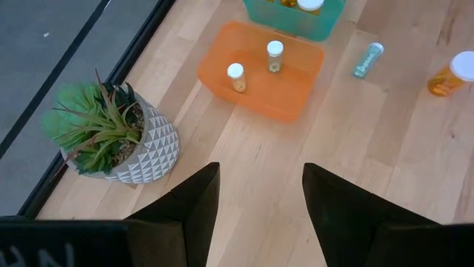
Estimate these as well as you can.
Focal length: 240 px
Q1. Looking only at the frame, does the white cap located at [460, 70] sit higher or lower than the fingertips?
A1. The white cap located at [460, 70] is higher in the frame.

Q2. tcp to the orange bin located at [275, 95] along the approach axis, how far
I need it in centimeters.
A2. 34.4cm forward.

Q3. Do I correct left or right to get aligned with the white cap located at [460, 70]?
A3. It's right for the white cap located at [460, 70].

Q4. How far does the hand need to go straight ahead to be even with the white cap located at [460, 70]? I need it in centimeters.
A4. 26.2cm along the approach axis.

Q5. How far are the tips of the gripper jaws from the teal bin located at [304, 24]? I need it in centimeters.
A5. About 40.9cm.

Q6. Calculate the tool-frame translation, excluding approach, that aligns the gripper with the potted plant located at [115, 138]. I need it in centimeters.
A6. Move the gripper 16.2cm to the left and 4.8cm down.

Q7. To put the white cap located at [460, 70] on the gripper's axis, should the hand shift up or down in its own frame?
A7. To aim directly at the white cap located at [460, 70], the end effector must shift, in its own frame, up.

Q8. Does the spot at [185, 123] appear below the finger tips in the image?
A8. No.

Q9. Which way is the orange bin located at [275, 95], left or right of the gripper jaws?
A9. My answer: right.

